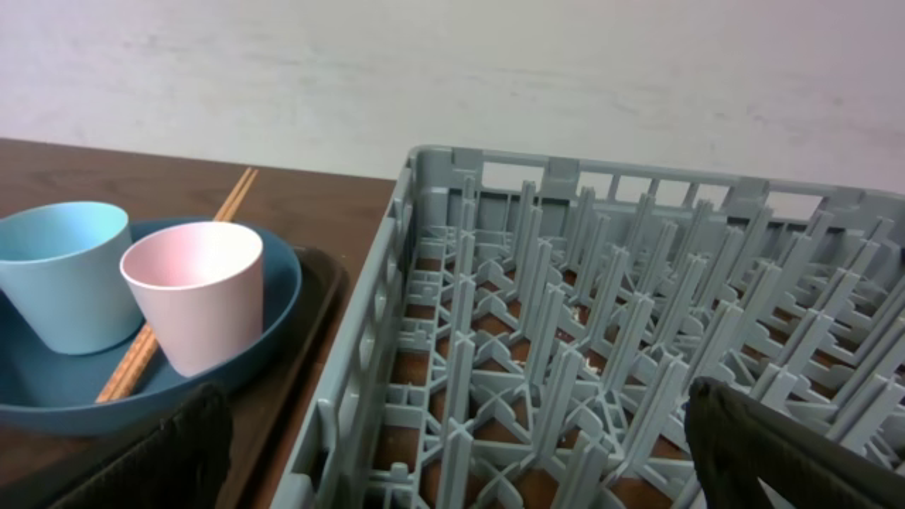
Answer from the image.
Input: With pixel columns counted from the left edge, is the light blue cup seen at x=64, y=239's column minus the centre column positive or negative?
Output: negative
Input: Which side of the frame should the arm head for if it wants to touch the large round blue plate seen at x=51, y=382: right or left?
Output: left
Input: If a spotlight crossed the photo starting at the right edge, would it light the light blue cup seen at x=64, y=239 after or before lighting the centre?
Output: after
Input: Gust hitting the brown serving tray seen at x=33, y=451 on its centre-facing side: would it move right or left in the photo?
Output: left
